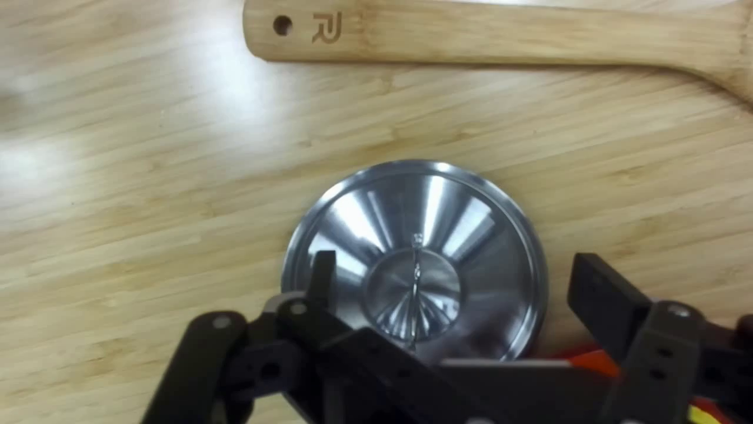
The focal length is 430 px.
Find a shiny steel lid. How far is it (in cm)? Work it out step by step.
Position in the image: (427, 231)
Opposite edges: (315, 203), (544, 312)
Size in pixels = √((544 − 315)² + (312 − 203)²) = 254 px
Actual size ≈ 12.0 cm
Distance = focal length × actual size / size in pixels = 430 × 12.0 / 254 = 20.3 cm
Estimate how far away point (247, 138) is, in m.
0.197
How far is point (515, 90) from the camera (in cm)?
19.0
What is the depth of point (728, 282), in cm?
20.9
